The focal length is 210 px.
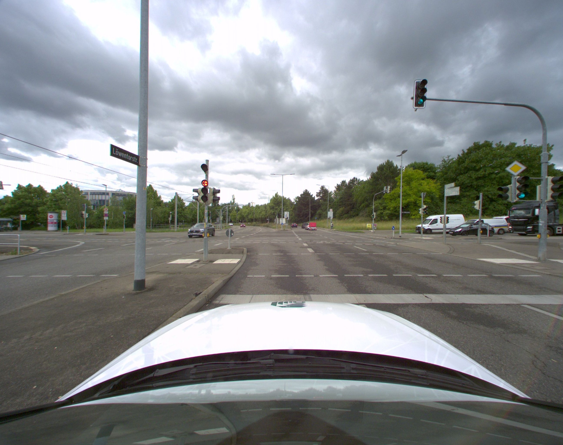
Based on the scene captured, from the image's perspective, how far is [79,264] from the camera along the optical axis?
8066mm

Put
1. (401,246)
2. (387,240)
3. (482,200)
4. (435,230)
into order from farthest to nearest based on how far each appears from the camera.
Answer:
(435,230), (387,240), (482,200), (401,246)

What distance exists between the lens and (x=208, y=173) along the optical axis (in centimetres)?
819

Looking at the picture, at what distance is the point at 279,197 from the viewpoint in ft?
208

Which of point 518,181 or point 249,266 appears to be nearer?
point 249,266

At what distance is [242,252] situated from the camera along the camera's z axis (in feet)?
34.4

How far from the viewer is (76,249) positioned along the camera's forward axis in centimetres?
1283

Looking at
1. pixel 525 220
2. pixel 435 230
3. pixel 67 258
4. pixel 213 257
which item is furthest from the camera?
pixel 435 230

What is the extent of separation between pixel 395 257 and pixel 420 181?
1821 inches

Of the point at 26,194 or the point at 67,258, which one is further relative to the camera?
the point at 26,194

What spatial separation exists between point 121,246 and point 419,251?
726 inches

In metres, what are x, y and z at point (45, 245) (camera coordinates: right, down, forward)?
(-17.49, 1.75, 15.34)

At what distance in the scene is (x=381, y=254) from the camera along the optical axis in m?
9.87

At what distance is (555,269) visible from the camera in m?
6.47

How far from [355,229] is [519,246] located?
27.3 metres

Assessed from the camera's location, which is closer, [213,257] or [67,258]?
[213,257]

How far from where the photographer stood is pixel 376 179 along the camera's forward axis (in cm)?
5317

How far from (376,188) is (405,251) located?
4713 centimetres

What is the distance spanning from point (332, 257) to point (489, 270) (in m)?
4.94

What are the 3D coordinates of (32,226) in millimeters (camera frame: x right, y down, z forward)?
(-64575, 1336, 53729)

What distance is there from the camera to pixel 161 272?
642 centimetres

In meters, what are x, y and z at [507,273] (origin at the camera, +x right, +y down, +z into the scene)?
(6.37, 1.49, 6.03)

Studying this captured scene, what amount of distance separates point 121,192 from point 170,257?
80936 millimetres
